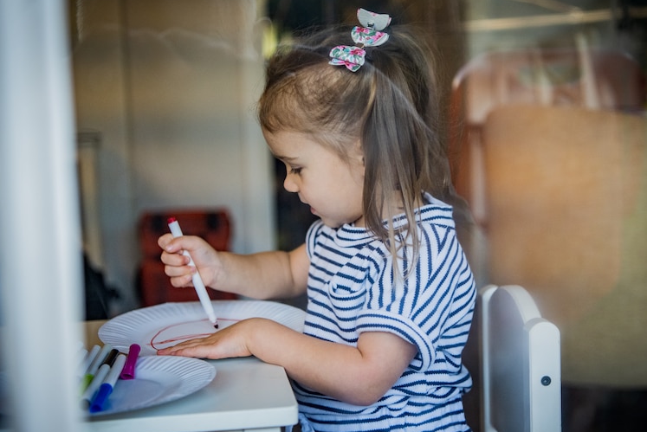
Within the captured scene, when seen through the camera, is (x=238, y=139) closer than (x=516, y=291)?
No

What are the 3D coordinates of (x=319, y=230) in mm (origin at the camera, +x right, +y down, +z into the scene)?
(-6, 20, 998)

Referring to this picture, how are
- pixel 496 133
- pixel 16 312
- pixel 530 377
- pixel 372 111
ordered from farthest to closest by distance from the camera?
pixel 496 133
pixel 372 111
pixel 530 377
pixel 16 312

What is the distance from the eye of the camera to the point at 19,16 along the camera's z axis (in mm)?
368

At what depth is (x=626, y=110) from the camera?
1.77m

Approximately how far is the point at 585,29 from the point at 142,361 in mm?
1834

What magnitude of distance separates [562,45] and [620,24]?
21 cm

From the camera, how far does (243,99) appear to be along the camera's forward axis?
172 centimetres

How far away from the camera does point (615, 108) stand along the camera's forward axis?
5.89 ft

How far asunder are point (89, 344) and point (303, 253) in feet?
1.21

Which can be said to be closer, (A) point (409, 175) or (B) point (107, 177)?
(A) point (409, 175)

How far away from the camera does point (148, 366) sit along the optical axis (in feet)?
2.16

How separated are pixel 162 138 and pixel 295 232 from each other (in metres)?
0.42

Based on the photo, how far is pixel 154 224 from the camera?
1.83 m

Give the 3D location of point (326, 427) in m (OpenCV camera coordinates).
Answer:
(0.00, 0.23, 0.82)

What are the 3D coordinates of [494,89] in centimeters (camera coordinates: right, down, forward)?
(46, -34, 199)

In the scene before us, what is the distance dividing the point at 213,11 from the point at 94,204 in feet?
1.64

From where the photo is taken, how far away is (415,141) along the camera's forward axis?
2.78 feet

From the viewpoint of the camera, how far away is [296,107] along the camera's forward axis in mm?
852

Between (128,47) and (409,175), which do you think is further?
(128,47)

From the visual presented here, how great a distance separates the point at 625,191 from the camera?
125 cm

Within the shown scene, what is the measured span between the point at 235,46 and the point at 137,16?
27 cm

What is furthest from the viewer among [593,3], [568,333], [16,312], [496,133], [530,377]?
[593,3]
